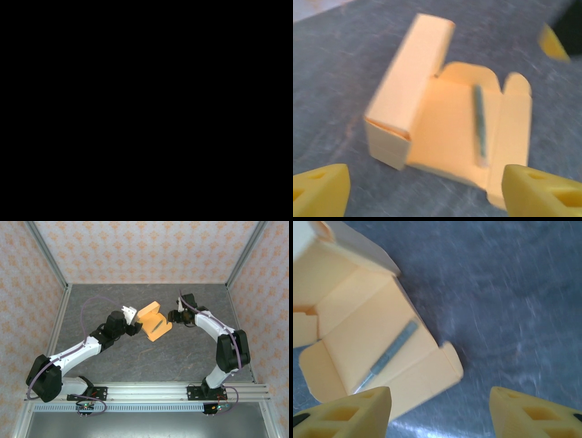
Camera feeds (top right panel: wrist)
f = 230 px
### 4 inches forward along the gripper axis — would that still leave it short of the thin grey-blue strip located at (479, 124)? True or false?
True.

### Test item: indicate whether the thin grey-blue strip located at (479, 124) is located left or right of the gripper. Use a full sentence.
With respect to the fingers, the thin grey-blue strip located at (479, 124) is located on the right.

